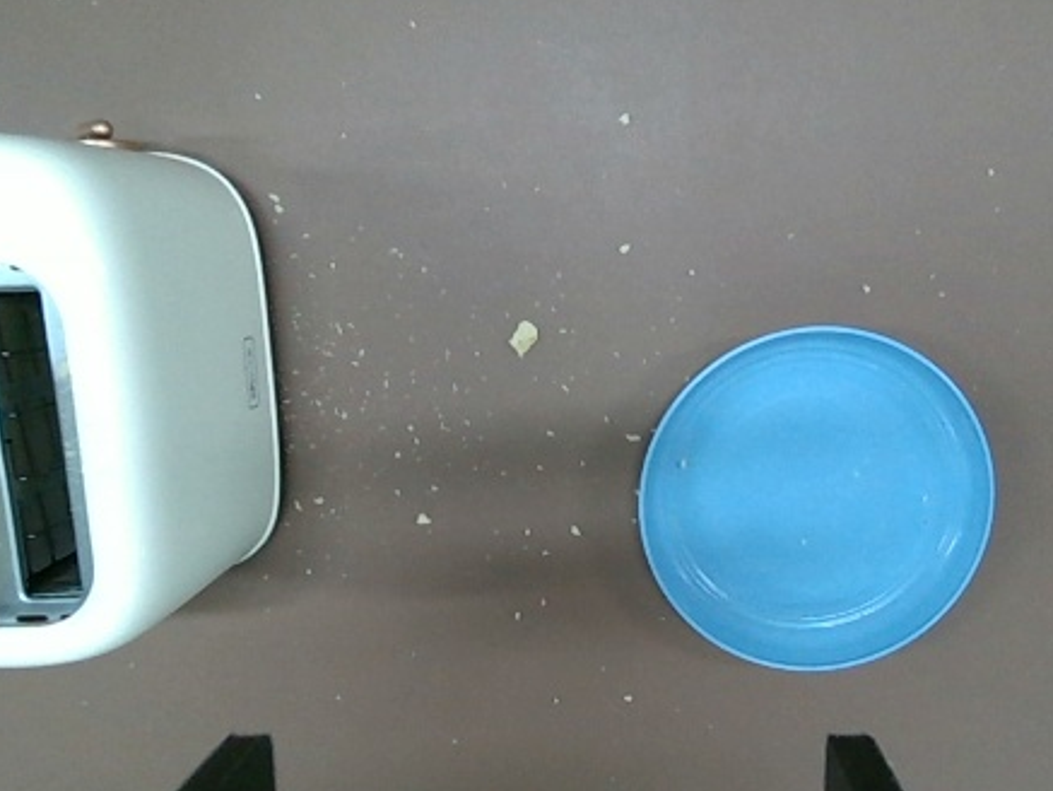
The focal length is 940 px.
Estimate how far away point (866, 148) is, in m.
0.511
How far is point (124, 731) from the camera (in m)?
0.569
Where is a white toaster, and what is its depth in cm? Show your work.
Pixel: (83, 271)
Edges: (31, 138), (83, 656)
Size in pixels = sqrt((83 - 31)**2 + (656 - 138)**2) = 521 px
Physical size ~ 21.2 cm
Distance from the camera = focal length * physical size / size in pixels = 940 * 21.2 / 521 = 38.2 cm
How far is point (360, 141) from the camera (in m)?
0.510
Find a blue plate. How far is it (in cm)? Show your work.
Pixel: (815, 505)
Edges: (691, 624), (942, 373)
Size in pixels = sqrt((942 - 691)**2 + (624 - 373)**2) = 355 px
Physical size ~ 19.9 cm
Distance from the camera = focal length * physical size / size in pixels = 940 * 19.9 / 355 = 52.7 cm
